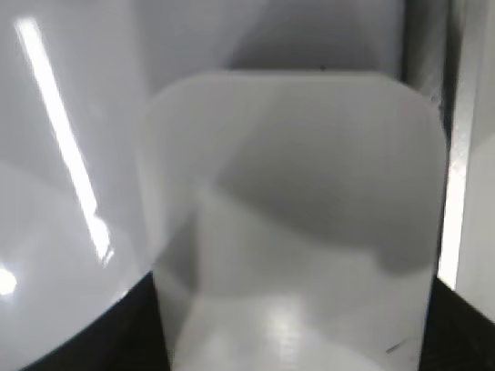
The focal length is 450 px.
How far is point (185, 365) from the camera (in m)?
0.11
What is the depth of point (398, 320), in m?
0.10
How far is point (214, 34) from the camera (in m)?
0.11
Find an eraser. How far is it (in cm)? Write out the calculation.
Position in the image: (295, 246)
Endpoints: (162, 254), (436, 254)
Size in the image = 436 - 162 = 274 px
Actual size ≈ 6.0 cm
Depth = focal length × actual size / size in the image = 450 × 6.0 / 274 = 9.9 cm
